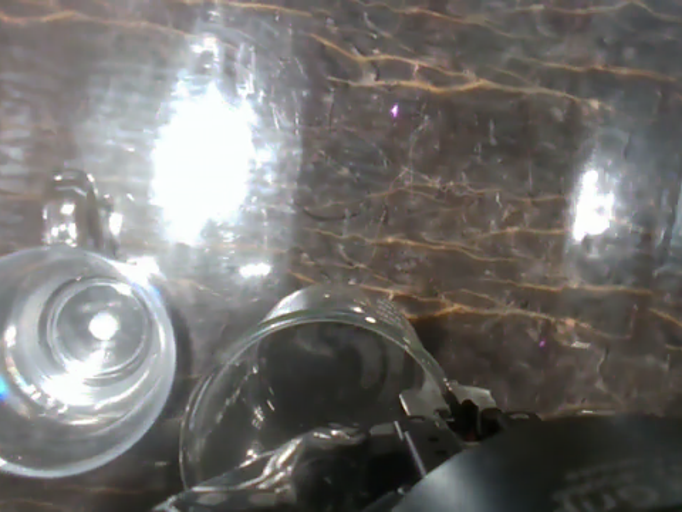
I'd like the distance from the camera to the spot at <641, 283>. roughly 45.0 centimeters
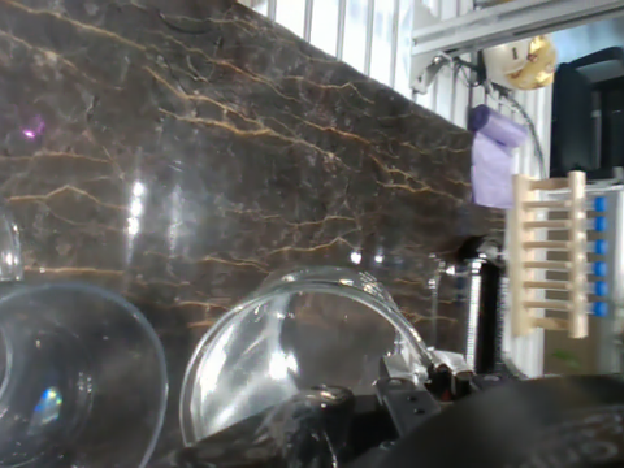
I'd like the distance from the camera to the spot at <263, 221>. roughly 46.9 centimeters
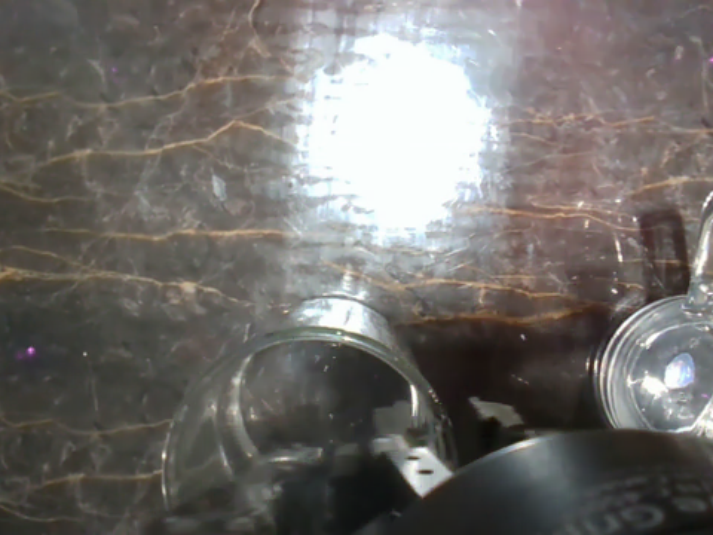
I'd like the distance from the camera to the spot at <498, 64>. roughly 29.2 centimeters
